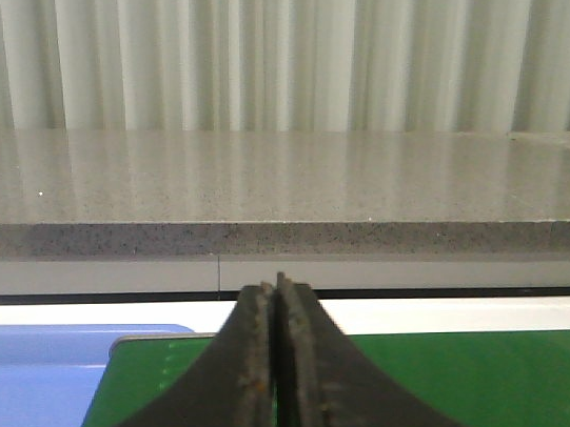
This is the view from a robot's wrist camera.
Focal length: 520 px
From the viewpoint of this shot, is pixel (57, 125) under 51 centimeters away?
no
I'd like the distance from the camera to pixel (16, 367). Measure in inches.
approx. 18.1 inches
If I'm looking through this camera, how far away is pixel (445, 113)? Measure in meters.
approx. 1.076 meters
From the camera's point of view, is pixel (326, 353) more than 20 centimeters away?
no
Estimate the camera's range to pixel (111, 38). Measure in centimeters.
approx. 104.7 centimeters
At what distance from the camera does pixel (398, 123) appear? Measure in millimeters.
approx. 1098 millimeters
